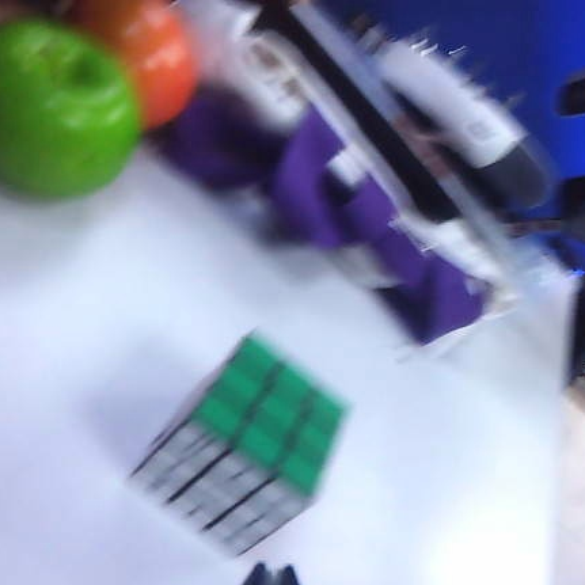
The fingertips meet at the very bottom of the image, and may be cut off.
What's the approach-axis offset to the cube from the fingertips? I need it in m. 0.109 m
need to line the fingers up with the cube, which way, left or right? left
